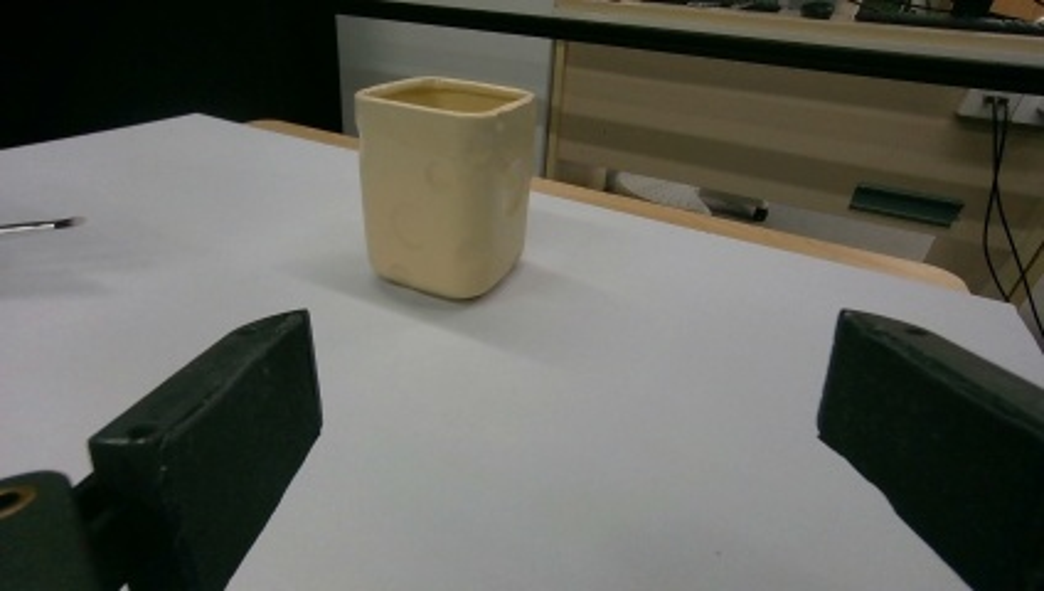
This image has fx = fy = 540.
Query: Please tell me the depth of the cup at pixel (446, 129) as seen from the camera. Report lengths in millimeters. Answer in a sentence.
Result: From the viewpoint of this photo, the cup at pixel (446, 129) is 257 millimeters away.
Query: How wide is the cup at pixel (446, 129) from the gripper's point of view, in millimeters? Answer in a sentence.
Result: The breadth of the cup at pixel (446, 129) is about 94 millimeters.
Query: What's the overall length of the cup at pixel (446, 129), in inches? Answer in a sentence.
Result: The span of the cup at pixel (446, 129) along its longest direction is 5.3 inches.
